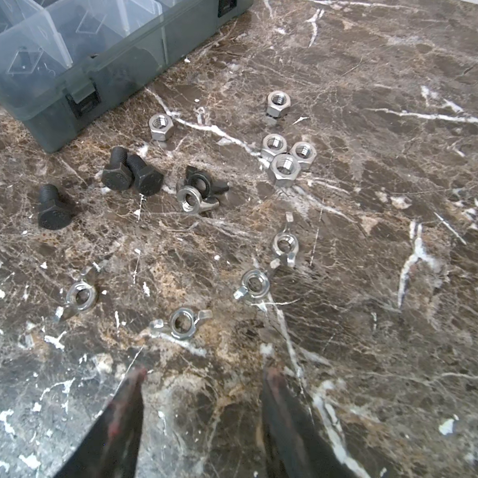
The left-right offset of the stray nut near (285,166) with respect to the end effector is 7.1 cm to the right.
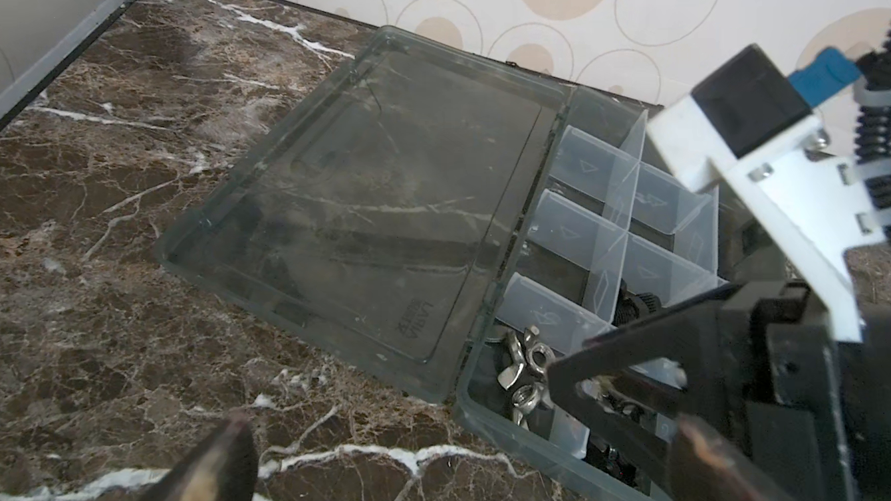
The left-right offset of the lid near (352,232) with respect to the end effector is 7.9 cm to the left.
